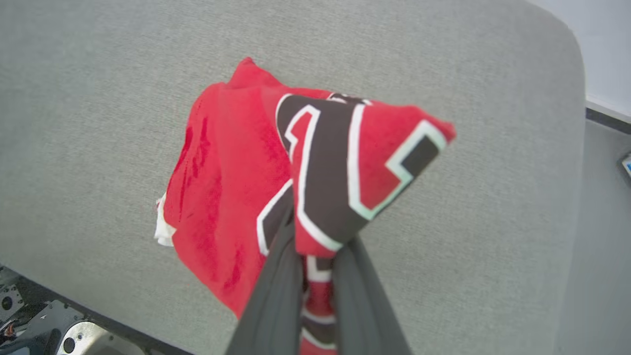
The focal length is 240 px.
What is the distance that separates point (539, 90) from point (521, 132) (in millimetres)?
63

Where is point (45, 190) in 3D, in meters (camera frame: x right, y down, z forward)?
(-0.288, 0.018, 0.244)

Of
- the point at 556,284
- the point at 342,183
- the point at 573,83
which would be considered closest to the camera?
the point at 342,183

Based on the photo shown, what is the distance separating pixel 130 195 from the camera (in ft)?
0.780

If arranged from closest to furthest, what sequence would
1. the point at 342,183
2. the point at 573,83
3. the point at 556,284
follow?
the point at 342,183
the point at 556,284
the point at 573,83

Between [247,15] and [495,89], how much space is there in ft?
0.945

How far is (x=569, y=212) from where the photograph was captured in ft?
0.782

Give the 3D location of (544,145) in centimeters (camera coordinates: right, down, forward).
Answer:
(24.8, -3.0, 25.1)

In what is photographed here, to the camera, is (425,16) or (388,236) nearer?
(388,236)

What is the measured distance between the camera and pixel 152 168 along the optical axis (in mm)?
238

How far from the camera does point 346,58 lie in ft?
0.851

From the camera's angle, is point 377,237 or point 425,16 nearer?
point 377,237

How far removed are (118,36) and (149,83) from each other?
0.254 feet

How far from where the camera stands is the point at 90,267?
0.236 metres

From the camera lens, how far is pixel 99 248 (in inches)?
9.32

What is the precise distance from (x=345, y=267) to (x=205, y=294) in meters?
0.219

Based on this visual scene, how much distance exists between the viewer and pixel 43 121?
0.249m

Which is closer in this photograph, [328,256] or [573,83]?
[328,256]

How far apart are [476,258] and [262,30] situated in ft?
1.058

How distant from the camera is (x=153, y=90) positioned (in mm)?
249

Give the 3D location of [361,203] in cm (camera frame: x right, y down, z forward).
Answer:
(1.3, 0.8, 6.7)

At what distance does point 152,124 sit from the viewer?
244 millimetres

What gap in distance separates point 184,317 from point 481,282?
0.953 ft
